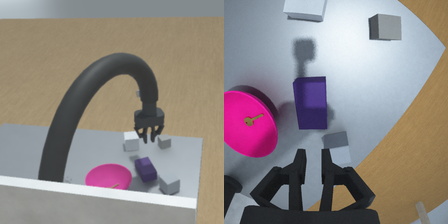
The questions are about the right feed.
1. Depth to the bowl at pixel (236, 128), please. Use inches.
10.1
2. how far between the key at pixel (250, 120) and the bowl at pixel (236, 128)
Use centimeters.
4.6
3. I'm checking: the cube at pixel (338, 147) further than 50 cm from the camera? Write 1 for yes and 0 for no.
0
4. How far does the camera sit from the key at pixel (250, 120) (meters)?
0.253
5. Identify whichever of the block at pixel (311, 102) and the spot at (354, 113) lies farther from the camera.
spot at (354, 113)
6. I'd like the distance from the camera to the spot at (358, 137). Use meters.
0.291
